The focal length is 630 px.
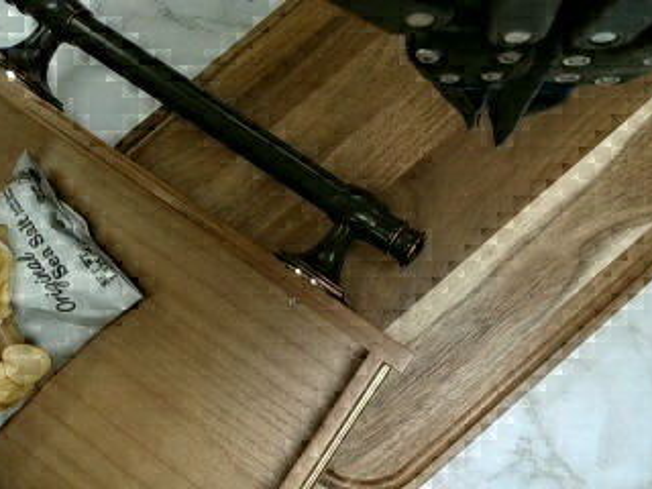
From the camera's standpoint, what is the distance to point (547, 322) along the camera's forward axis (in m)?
0.410

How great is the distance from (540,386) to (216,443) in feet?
0.705

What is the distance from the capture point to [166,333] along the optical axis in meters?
0.417

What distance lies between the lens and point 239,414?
15.90 inches

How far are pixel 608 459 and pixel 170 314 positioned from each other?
0.989ft

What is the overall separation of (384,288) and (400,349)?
0.350 feet

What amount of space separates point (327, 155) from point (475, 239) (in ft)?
0.391

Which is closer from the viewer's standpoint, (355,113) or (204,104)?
(204,104)

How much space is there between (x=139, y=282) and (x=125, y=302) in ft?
0.109

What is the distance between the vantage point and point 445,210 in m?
0.428

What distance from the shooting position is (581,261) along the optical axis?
1.356ft

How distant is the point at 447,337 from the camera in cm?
41.5

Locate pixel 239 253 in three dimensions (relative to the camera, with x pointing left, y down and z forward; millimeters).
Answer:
(46, 5, 336)

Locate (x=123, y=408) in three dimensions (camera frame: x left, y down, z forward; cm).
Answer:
(12.8, 10.4, 41.2)

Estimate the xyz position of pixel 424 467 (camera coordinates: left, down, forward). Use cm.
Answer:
(-6.4, 14.4, 40.4)

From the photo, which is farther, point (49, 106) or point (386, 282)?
point (386, 282)

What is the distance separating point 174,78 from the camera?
0.387m

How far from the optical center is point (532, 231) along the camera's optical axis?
1.376 ft

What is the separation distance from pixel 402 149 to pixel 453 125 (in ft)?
0.131

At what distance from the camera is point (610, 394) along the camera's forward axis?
409 mm
